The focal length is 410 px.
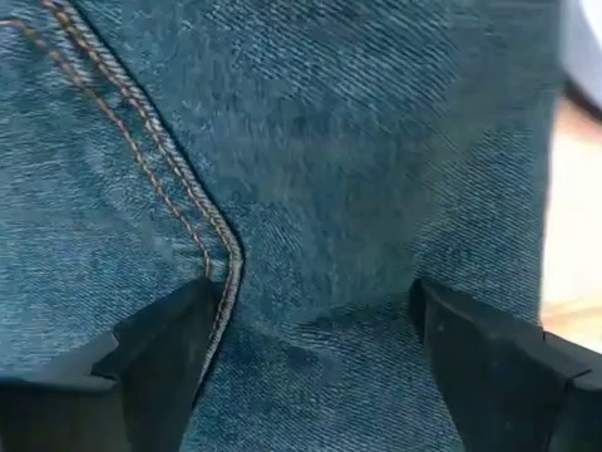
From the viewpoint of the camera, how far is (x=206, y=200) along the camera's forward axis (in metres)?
0.113

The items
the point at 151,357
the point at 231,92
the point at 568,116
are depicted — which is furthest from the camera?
the point at 568,116

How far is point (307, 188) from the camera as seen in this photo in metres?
0.111

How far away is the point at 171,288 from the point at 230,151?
0.145ft

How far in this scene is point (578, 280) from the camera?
6.81 inches

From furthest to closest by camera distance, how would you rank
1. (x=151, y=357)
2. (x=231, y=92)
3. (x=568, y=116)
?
(x=568, y=116)
(x=231, y=92)
(x=151, y=357)

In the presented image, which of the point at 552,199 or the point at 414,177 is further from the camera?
the point at 552,199

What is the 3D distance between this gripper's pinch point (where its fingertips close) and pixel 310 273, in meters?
0.009

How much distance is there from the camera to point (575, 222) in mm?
173

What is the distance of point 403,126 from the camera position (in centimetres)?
10.8

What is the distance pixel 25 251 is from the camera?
0.394 feet

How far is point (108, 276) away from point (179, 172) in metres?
0.040

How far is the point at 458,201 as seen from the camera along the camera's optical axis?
0.115 meters

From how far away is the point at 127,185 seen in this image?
11.4cm

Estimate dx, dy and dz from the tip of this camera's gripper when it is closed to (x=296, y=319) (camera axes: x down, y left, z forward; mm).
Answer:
(7, 5, 9)

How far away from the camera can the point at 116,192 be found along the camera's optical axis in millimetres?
115

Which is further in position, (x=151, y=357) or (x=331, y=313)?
(x=331, y=313)

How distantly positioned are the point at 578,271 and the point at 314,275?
0.125m

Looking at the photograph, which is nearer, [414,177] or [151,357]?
[151,357]

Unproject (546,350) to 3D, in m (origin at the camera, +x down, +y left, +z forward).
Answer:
(0.020, -0.040, 0.068)

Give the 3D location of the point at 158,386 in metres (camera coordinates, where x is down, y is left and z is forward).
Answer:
(0.028, 0.025, 0.069)

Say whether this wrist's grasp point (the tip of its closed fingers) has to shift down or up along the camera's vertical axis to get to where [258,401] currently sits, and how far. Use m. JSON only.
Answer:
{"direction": "down", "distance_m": 0.034}

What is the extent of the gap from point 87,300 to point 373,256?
88 millimetres

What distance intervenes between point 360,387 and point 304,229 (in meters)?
0.052

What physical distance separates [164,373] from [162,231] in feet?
0.176

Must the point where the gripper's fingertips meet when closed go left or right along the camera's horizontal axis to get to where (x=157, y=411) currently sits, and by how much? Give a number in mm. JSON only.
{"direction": "left", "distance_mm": 28}

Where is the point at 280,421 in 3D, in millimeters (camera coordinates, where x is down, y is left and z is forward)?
(61, 7, 125)
